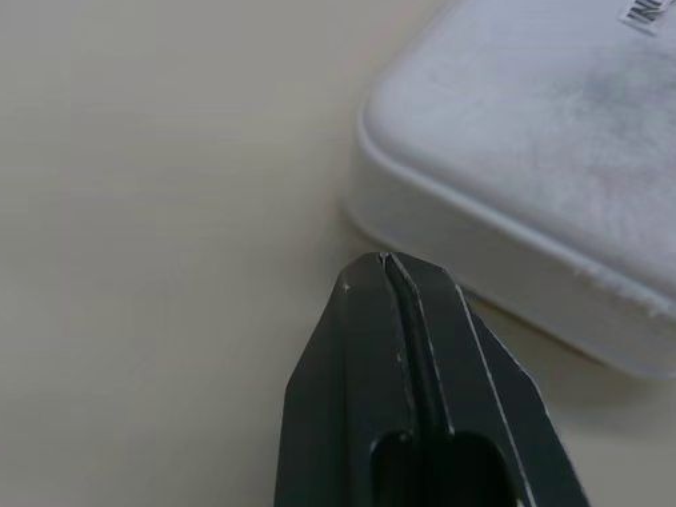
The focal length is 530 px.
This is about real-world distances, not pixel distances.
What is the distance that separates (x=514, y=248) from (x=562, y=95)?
3.4 cm

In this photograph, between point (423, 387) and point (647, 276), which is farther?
point (647, 276)

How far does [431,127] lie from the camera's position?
9.5 cm

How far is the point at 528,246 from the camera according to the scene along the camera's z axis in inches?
3.56

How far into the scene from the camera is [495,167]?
0.299ft

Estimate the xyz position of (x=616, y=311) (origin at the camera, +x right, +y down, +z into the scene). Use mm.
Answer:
(48, 10, 91)

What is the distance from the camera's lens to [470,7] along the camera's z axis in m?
0.115

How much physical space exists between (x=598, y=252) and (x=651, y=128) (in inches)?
1.28

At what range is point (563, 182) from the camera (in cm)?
9.2

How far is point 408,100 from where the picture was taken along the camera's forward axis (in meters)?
0.099

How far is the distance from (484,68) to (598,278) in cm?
4.6

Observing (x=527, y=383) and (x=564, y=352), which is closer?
(x=527, y=383)

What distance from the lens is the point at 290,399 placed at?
0.065 meters

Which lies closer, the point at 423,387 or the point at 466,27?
the point at 423,387

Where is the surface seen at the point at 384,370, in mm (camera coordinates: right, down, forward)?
(5, 13, 61)

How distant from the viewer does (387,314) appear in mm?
69

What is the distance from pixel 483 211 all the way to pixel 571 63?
42 mm

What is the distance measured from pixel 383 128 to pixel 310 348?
0.151 ft

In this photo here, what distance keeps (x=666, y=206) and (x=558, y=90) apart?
0.030 meters

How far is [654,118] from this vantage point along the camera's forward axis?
10.2cm

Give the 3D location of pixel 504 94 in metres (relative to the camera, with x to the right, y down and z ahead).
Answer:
(0.032, -0.031, 0.101)
